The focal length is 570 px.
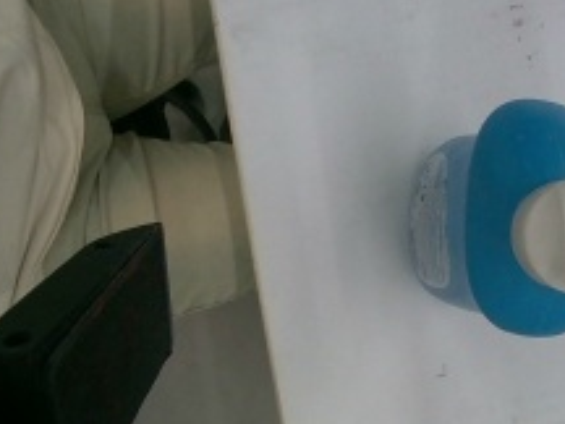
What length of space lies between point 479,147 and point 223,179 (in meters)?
0.339

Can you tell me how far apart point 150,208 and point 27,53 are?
0.463ft

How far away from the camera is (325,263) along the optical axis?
347 millimetres

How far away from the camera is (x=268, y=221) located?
0.351 m

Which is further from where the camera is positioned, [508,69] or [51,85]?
[51,85]

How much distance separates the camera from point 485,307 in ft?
0.597

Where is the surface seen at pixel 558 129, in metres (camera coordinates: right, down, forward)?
(0.092, -0.028, 0.181)

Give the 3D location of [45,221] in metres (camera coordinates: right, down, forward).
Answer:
(-0.174, 0.007, 0.446)

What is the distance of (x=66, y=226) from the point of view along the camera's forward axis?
46.0cm

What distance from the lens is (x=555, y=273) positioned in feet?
0.481

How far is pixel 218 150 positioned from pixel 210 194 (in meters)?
0.058

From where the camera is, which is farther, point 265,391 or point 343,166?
point 265,391

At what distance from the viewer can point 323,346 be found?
0.345 m

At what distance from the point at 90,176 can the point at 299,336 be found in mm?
237

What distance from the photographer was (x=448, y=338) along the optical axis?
0.338m

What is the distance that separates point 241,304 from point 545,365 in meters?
0.776

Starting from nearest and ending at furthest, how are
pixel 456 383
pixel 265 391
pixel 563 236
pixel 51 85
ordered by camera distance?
pixel 563 236, pixel 456 383, pixel 51 85, pixel 265 391

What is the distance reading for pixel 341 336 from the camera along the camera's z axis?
344 millimetres

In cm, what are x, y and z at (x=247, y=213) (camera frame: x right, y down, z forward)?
(-2.0, 0.1, 35.5)

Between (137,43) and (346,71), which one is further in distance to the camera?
(137,43)

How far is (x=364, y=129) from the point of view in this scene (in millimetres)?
348

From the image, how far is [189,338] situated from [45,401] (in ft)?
3.412

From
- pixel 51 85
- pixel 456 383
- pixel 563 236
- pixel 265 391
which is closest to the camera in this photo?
pixel 563 236
